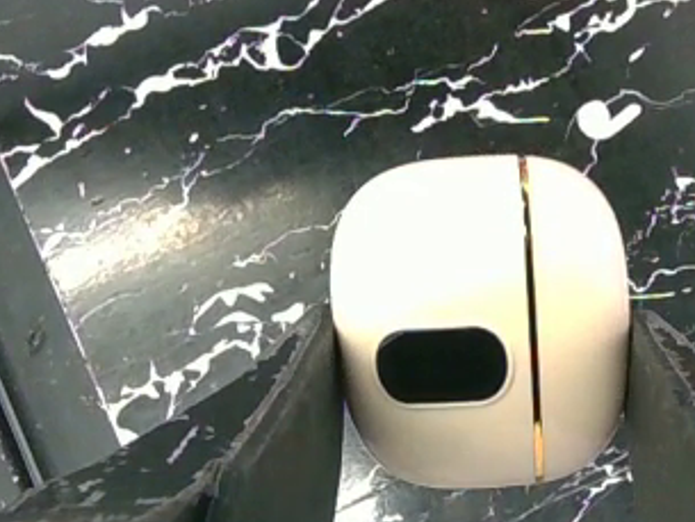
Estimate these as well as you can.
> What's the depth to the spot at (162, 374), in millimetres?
The spot at (162, 374) lies at roughly 412 mm from the camera.
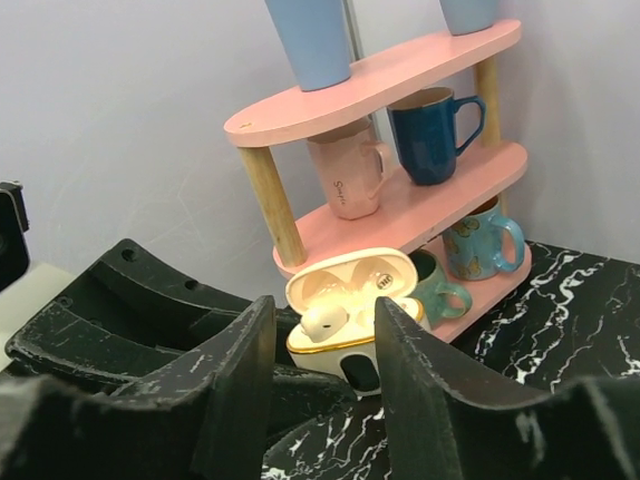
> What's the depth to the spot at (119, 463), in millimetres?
The spot at (119, 463) lies at roughly 50 mm from the camera.
